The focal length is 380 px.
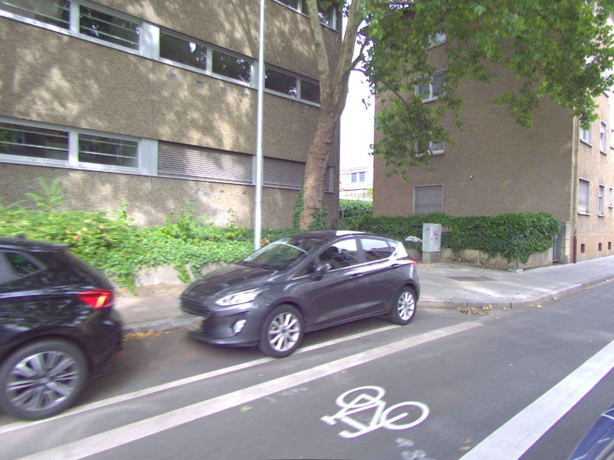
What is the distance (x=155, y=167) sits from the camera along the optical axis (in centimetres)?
1291

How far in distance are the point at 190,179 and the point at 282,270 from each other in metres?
10.0

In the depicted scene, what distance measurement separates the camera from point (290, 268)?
4.85 metres

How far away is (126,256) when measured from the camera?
7.40 metres

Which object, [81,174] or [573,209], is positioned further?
[573,209]

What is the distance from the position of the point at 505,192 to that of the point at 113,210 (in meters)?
15.8

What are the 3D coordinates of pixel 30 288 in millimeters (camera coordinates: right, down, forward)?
(-2195, 446, 3035)

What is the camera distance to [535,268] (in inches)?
490

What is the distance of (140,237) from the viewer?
8843 mm

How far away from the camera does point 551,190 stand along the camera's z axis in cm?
1577

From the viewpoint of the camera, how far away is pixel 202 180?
45.8 feet

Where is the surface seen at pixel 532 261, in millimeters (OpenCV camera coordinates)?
(7369, 978, 12434)

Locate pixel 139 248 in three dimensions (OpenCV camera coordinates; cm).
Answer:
(-340, 36, 771)

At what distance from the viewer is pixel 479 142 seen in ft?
62.1

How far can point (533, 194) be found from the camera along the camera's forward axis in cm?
1628

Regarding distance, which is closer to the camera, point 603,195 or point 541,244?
point 541,244

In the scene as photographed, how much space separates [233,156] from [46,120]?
606cm

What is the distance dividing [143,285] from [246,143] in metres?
8.84

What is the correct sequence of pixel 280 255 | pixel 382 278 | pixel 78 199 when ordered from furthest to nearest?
pixel 78 199, pixel 382 278, pixel 280 255

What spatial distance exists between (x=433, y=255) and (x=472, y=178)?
6.90 metres

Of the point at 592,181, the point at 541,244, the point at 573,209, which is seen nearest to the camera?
the point at 541,244

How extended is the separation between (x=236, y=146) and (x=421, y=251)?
7.96m

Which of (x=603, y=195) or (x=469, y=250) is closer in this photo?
(x=469, y=250)
